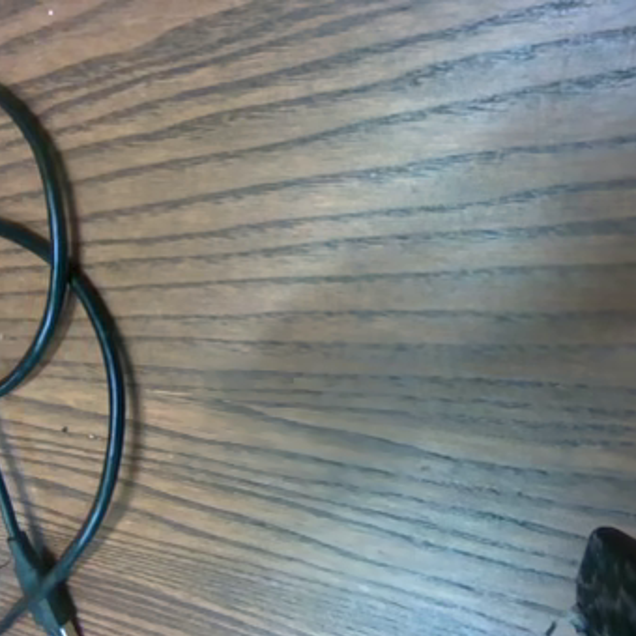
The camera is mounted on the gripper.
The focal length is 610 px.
[request] Estimate how far the plug seen at (55, 610) sits to the left or right of the gripper tips. No need to be exact.
[reply] Left by 85 mm
[request] If the hand keeps moving straight where it points, how far until the fingertips are level with the plug seen at (55, 610)? No need to be exact.
[reply] 86 mm
